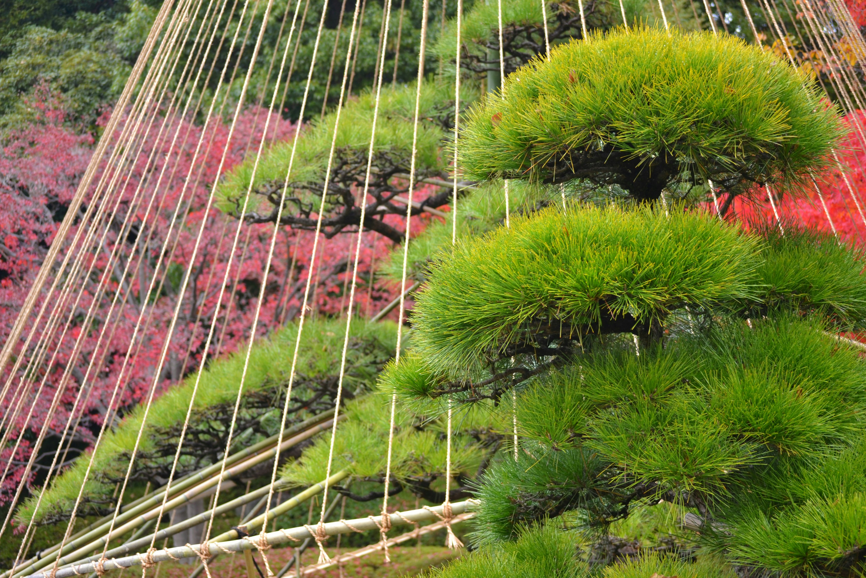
I'd like to know the distance between the pruned pine canopy at (655, 116) and pixel (658, 279).
=> Approximately 0.48m.
Tell me the distance between the camera and the pruned pine canopy at (655, 116).
=> Approximately 2.99m.
need distance pixel (649, 370) to pixel (840, 271)
=> Approximately 0.63m.
Tell me how far into the scene pixel (840, 271) sits, measured from the camera.
=> Approximately 3.02m.
What's the depth of pixel (658, 279) in this frame?
=> Approximately 2.83m.
At what distance from the camera does pixel (767, 434) appear?
=> Approximately 2.77m.
What depth does the camera see pixel (649, 370) at?
=> Approximately 2.91m.
